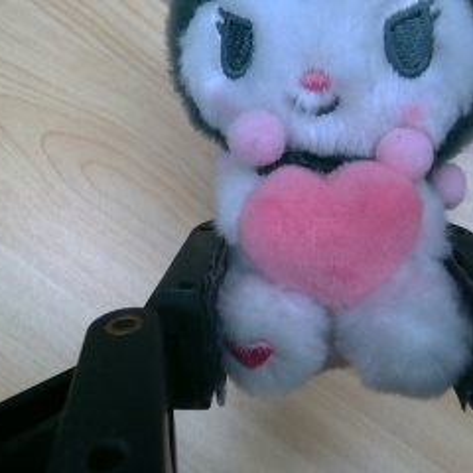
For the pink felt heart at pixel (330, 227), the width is 0.02 metres.
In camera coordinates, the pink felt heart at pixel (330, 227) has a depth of 0.06 metres.
